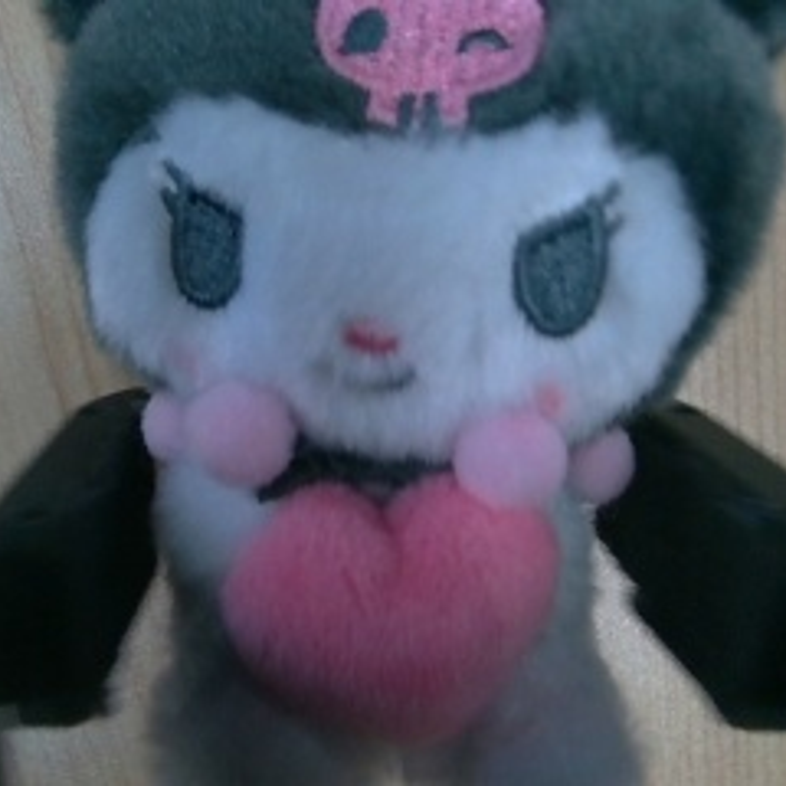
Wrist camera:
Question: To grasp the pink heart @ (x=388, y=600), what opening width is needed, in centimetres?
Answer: Approx. 2.3 centimetres.

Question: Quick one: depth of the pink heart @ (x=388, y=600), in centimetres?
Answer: Approx. 5.4 centimetres.

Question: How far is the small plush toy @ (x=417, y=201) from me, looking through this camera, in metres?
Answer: Approx. 0.054 metres.

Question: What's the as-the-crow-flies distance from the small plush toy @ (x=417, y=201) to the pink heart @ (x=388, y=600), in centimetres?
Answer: Approx. 3.1 centimetres.

